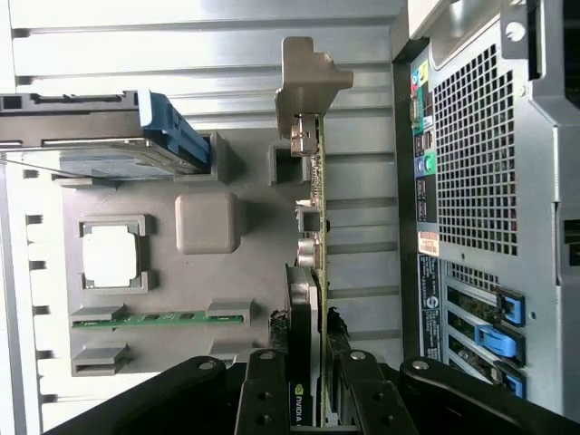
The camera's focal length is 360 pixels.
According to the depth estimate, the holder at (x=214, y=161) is 26.9 centimeters from the camera.
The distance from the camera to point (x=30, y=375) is 31.5 centimeters.
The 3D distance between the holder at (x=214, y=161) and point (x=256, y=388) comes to 20.7 centimeters.
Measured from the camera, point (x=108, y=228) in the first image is 29.1 centimeters away.
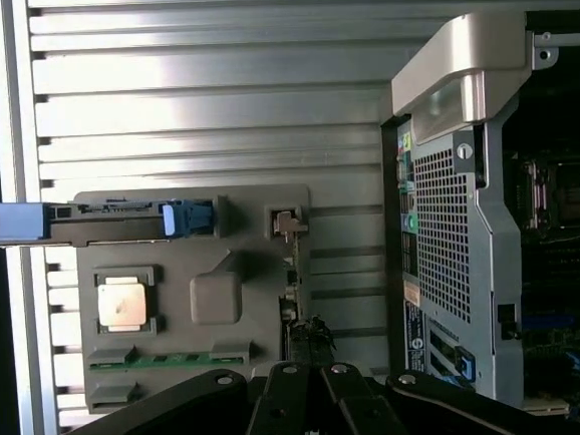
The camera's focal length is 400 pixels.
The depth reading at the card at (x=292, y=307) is 30.6 centimeters.
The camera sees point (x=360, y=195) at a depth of 37.9 centimeters.
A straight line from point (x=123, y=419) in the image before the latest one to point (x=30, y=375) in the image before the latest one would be 32.3 centimeters long.
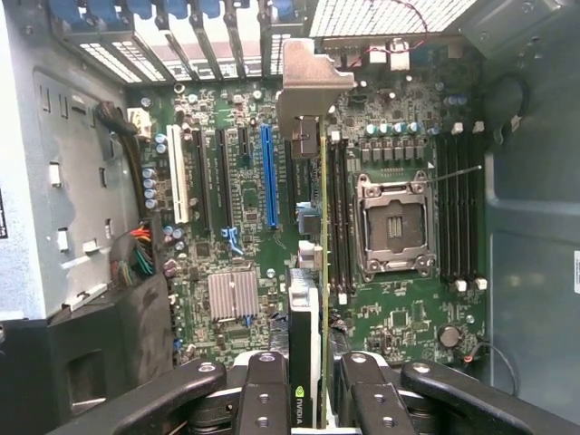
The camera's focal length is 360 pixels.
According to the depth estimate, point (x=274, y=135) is 32.9 centimeters from the camera.
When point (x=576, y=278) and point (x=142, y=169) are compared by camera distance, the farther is point (x=142, y=169).
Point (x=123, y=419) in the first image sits 7.7 centimeters from the camera.
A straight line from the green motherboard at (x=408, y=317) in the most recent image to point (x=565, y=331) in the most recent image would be 12.7 centimeters long.
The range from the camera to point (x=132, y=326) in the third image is 23.4 centimeters.
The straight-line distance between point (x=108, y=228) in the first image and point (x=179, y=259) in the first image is 6.3 centimeters.
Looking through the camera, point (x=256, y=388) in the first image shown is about 8.7 centimeters away.
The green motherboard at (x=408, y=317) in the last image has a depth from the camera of 35.2 centimeters.
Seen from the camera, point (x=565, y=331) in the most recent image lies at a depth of 26.1 centimeters.
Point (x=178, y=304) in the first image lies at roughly 30.9 centimeters from the camera.
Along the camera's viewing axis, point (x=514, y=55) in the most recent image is 27.7 centimeters out.
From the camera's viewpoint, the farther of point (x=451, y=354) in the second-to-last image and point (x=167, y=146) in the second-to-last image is point (x=167, y=146) in the second-to-last image.
